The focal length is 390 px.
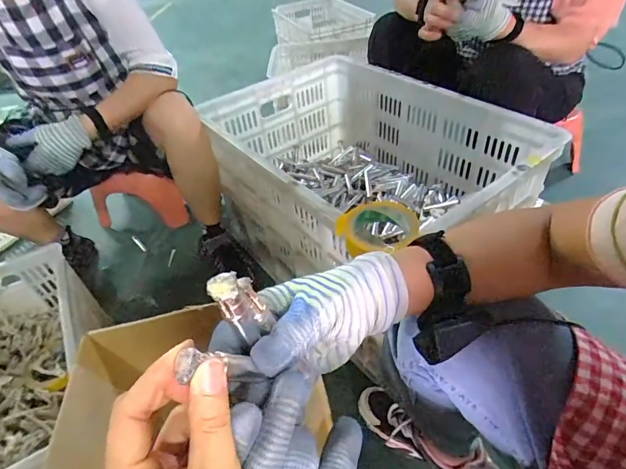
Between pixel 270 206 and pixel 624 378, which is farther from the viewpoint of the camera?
pixel 270 206

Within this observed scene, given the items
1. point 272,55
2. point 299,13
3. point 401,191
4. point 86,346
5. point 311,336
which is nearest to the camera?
point 311,336

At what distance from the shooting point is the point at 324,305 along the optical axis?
262 mm

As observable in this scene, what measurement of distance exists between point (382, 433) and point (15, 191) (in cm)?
75.1

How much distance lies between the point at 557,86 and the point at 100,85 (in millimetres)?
1053

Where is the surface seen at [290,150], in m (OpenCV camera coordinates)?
(-0.064, -0.243, 1.142)

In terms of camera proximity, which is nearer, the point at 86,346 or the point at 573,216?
the point at 573,216

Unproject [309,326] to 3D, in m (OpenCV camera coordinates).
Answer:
(-0.002, 0.057, 0.246)

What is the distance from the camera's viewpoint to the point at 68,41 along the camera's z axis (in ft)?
2.592

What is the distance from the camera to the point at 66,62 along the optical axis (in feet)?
2.697

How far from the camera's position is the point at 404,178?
1.043 m

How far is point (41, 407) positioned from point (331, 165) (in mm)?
862

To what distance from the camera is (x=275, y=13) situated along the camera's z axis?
183.4 centimetres

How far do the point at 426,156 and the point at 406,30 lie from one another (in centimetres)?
30.1

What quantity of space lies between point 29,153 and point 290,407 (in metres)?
0.788

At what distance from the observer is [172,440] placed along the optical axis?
212 mm

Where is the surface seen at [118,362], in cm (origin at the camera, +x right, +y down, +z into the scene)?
(-26.8, 17.6, 54.3)

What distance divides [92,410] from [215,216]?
0.619m

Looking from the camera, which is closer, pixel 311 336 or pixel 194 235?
pixel 311 336

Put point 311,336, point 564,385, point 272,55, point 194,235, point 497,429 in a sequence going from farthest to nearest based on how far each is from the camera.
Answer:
point 272,55 → point 194,235 → point 497,429 → point 564,385 → point 311,336

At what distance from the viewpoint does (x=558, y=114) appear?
39.66 inches

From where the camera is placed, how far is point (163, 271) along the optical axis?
1.104m

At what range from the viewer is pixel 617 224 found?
29.8 centimetres
